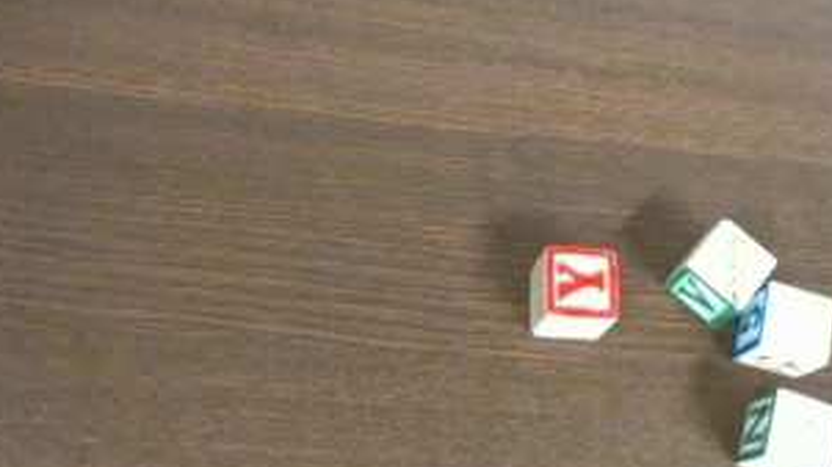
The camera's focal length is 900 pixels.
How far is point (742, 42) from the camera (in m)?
0.456
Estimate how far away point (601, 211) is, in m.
0.410
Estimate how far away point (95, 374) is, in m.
0.347
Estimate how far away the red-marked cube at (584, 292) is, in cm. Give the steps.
Real size ≈ 3.5 cm
Opposite edges: (532, 292), (617, 292)
Apparent size = 617 − 532 = 85 px
Distance from the camera = focal length × real size ÷ apparent size = 900 × 3.5 ÷ 85 = 37.1 cm
